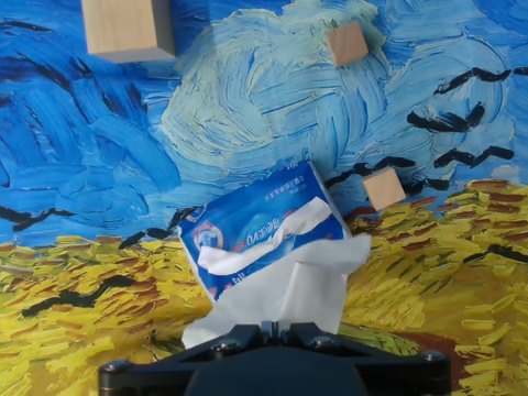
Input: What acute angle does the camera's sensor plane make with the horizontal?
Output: Around 8°.
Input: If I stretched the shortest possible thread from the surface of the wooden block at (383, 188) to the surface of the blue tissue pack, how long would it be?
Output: Around 31 mm.
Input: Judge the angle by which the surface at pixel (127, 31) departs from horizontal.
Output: Around 1°.
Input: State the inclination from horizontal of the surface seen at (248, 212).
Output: Around 28°.
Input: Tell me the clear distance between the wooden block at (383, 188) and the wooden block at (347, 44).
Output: Around 99 mm.
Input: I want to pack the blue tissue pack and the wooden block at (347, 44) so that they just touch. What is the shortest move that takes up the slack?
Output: Around 88 mm.
